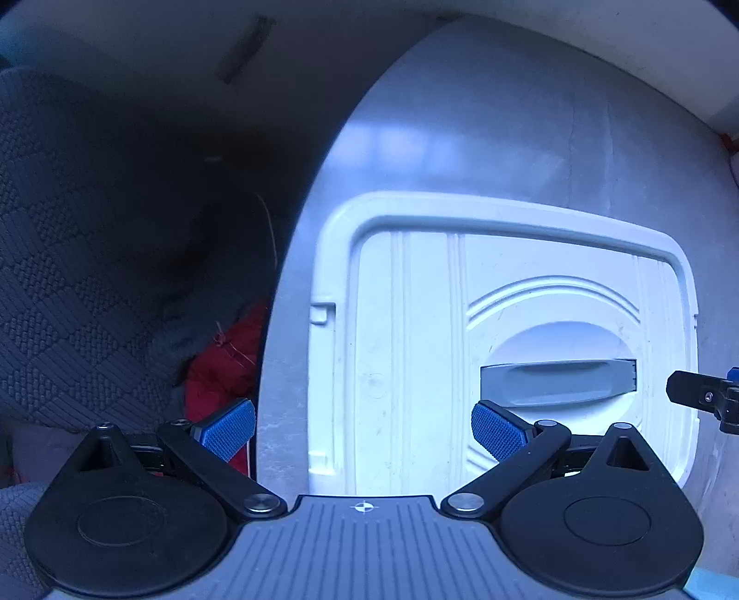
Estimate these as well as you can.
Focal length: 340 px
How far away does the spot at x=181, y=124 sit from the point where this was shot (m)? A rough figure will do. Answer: 0.41 metres
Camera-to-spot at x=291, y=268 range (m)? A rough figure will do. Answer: 0.23 metres
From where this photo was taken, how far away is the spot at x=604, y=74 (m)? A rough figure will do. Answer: 0.28 metres
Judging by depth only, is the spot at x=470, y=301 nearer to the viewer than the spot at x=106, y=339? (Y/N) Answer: Y
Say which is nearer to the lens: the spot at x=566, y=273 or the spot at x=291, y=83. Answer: the spot at x=566, y=273
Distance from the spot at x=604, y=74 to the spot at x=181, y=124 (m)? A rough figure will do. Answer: 0.59 metres
